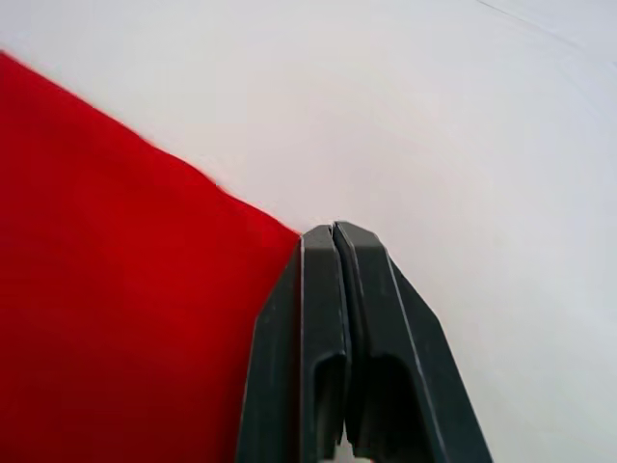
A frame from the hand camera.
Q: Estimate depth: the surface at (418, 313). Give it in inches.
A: 2.4 inches
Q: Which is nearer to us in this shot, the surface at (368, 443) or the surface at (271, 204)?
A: the surface at (368, 443)
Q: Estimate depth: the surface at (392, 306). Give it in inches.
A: 2.4 inches
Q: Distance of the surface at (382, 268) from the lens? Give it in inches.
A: 2.6 inches
